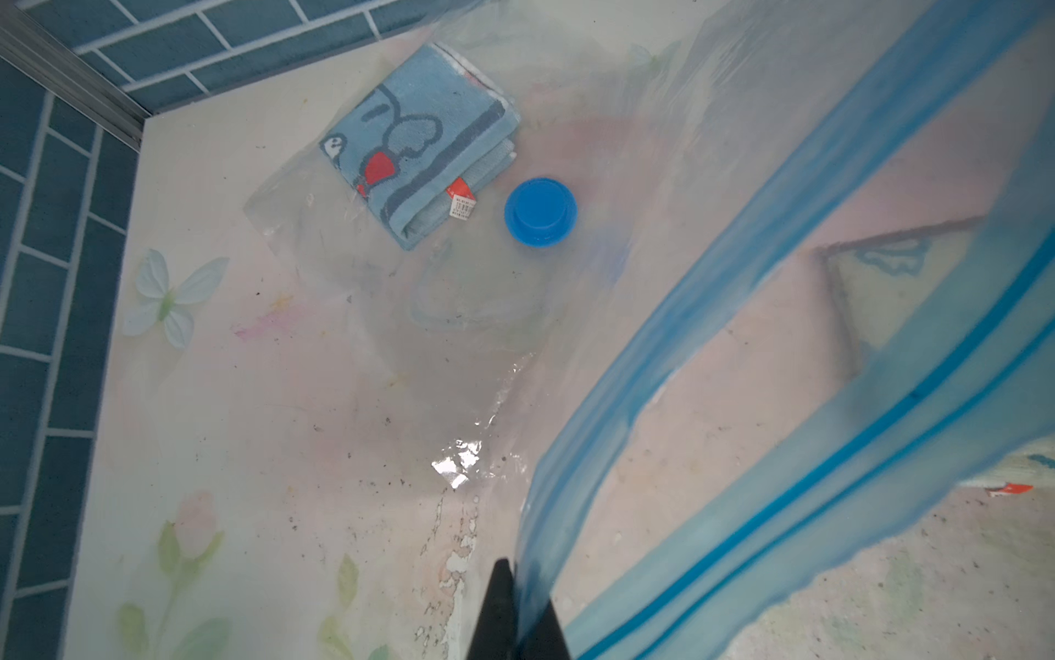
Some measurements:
- the valve cap at 541,211 width (real) (centimetres): 5.5
- the blue towel at 422,148 z distance from camera (centimetres): 31.9
- the valve cap at 541,211 to the vacuum bag at 673,189 straight line (centimetres): 10.0
